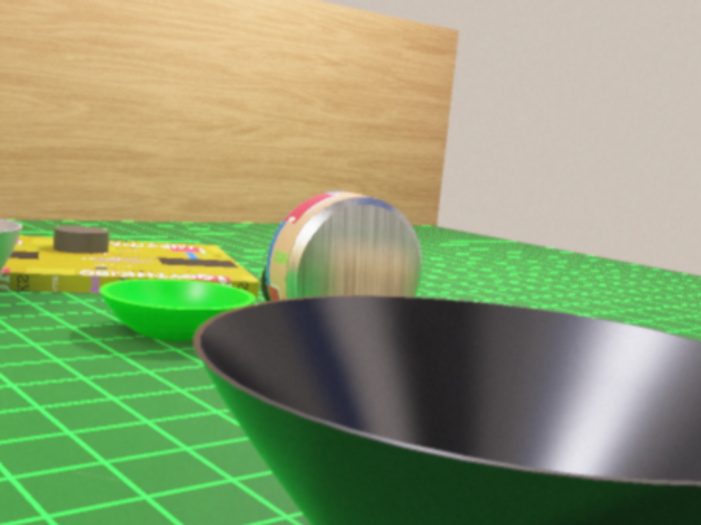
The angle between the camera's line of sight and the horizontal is 8°.
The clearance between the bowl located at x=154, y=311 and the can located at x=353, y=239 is 0.8 cm.
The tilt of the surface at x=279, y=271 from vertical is 1°.
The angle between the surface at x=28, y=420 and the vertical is 90°.
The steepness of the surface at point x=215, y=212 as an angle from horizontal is 90°.
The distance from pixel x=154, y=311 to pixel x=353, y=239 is 11.1 cm.
